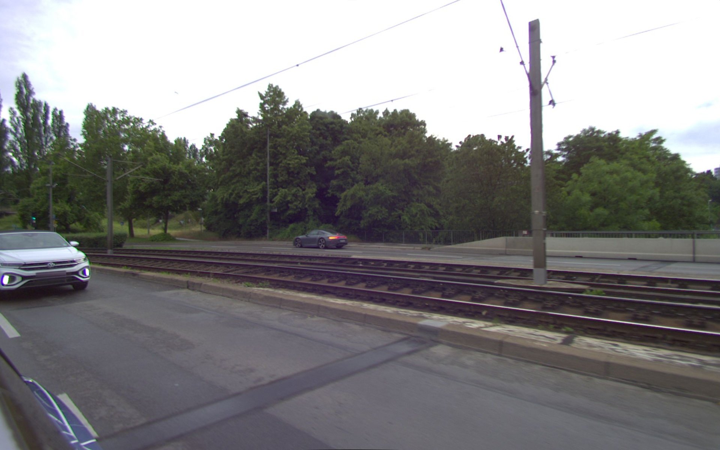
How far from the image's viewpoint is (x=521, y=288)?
7.97 m

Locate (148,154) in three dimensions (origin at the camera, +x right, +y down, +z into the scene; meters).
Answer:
(-23.60, -7.75, 42.90)

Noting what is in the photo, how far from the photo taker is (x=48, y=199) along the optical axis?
63.1 meters

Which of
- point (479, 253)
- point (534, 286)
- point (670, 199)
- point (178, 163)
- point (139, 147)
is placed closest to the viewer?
point (534, 286)

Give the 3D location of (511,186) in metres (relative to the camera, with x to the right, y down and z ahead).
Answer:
(10.67, -2.48, 25.40)

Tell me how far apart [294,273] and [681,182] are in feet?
107

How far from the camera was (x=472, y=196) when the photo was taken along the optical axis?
28.2 meters

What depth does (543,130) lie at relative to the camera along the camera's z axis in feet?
27.2

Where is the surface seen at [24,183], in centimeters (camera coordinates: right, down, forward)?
(-6313, -742, 7161)

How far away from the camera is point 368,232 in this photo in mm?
32228

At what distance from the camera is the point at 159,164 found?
41.3m

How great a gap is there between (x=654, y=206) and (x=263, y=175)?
32.1 metres

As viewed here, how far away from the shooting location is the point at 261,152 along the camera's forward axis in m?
37.3

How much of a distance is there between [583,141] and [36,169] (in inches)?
3611

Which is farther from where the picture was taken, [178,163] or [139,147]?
[139,147]

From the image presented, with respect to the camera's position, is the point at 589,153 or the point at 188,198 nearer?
the point at 589,153

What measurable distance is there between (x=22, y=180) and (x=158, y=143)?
1901 inches

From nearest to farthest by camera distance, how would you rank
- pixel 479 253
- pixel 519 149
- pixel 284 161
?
pixel 479 253
pixel 519 149
pixel 284 161

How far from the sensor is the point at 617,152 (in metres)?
28.3

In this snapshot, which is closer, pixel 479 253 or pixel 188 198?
pixel 479 253

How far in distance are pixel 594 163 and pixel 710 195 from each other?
28.8 ft

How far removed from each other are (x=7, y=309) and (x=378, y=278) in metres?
7.76

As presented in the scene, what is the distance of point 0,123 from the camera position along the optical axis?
76.7 m
